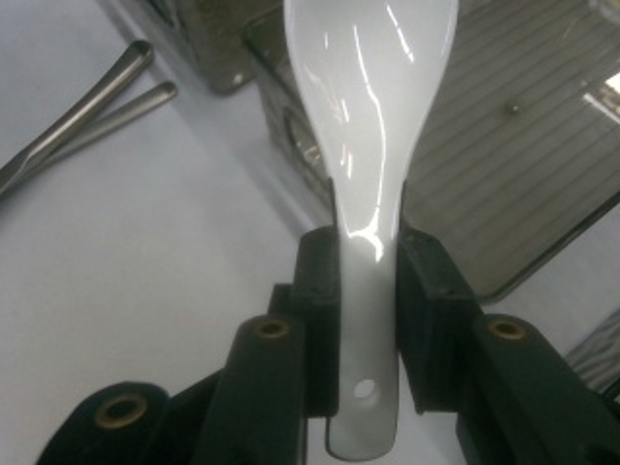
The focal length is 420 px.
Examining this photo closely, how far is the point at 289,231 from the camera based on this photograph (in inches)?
9.11

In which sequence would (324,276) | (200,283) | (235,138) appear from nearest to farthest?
(324,276)
(200,283)
(235,138)

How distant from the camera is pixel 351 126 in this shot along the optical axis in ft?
0.278

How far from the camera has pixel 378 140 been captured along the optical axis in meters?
0.085

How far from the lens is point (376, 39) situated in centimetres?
8.4

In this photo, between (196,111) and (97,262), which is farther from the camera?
(196,111)

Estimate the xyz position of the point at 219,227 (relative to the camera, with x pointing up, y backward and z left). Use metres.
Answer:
(0.003, -0.235, 0.049)

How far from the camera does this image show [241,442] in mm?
48

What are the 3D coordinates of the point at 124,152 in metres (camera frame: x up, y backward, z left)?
(0.048, -0.256, 0.110)

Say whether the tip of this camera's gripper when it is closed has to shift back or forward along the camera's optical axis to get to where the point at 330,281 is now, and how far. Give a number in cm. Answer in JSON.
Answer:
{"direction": "back", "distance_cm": 3.4}

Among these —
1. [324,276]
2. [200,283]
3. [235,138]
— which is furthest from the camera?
[235,138]

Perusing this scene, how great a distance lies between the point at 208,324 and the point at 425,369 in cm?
16.1

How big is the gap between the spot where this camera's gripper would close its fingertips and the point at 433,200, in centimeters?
13.4

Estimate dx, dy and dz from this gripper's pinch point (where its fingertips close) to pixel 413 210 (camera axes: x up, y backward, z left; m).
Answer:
(0.019, -0.118, -0.043)

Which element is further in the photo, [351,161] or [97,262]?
[97,262]

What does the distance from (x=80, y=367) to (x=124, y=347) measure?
0.074 ft

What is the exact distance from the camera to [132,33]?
0.292 metres

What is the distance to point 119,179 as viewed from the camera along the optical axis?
0.819 ft

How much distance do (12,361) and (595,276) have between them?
29.9cm

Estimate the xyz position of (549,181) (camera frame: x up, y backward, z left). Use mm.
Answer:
(29, -232, -136)

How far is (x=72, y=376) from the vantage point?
209 millimetres

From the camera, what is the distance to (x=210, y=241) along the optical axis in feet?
0.761

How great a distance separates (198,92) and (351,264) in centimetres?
22.1

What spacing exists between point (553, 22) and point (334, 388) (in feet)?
1.009

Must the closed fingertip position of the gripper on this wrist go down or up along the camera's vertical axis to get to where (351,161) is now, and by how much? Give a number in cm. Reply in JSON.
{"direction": "up", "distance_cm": 2.1}

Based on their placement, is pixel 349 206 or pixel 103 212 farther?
pixel 103 212

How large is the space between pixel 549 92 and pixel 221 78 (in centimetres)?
20.2
